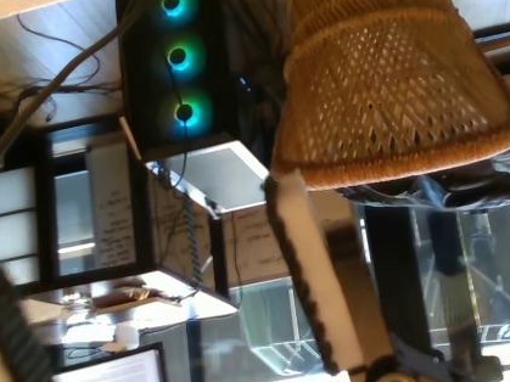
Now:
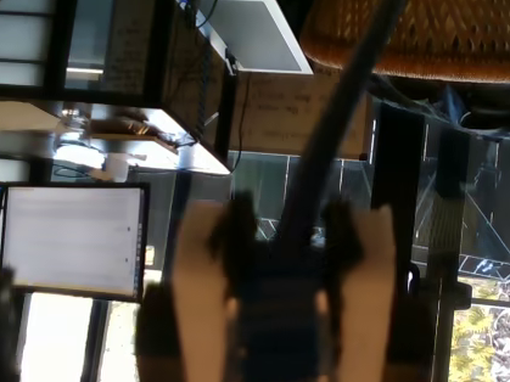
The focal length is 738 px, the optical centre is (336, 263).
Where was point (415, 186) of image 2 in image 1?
[417, 272]
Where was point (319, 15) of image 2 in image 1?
[283, 146]
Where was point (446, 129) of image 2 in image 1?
[431, 212]
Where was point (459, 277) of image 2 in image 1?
[485, 349]
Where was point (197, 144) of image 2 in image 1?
[199, 292]
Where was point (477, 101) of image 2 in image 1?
[453, 181]
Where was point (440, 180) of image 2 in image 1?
[439, 260]
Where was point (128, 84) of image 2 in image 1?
[121, 252]
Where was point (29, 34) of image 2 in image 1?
[17, 231]
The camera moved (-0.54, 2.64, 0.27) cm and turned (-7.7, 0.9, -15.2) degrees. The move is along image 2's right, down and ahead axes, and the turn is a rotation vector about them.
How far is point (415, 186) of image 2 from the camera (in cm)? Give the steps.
Same point in image 1: (417, 272)
Lens distortion: small
With the camera's turn undone = (417, 272) rotated by (7.7, -0.9, 15.2) degrees = (414, 193)
Disparity in y = 193 − 186 = 7 px, too small to triangulate
Estimated depth ≈ 234.6 cm
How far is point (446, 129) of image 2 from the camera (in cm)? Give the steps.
Same point in image 1: (431, 212)
Lens distortion: small
With the camera's turn undone = (431, 212) rotated by (7.7, -0.9, 15.2) degrees = (444, 138)
Disparity in y = 138 − 129 = 9 px, too small to triangulate
Estimated depth ≈ 278.9 cm
